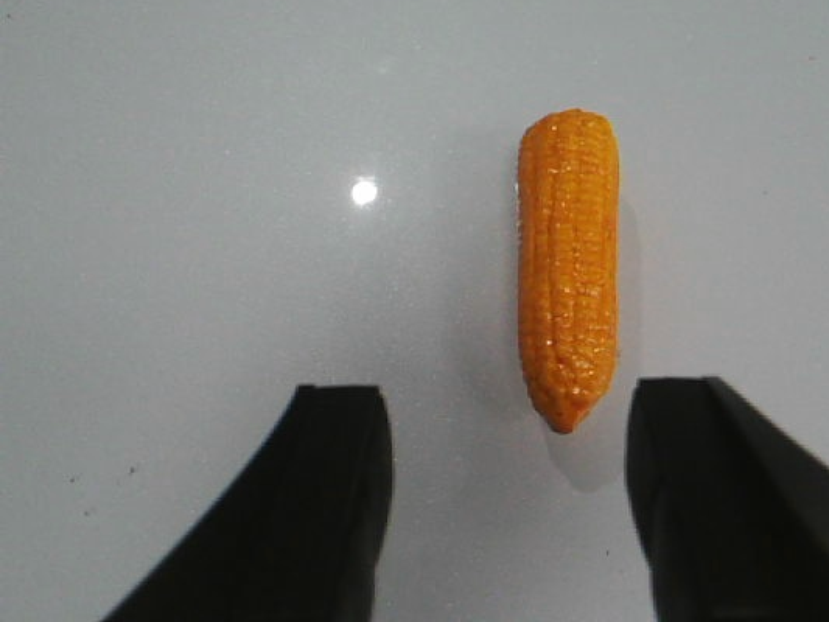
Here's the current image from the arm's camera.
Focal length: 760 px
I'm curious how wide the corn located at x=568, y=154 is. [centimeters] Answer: Approximately 3.7 cm
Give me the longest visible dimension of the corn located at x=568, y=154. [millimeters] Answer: Approximately 132 mm
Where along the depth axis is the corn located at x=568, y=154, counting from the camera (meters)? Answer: Approximately 0.315 m
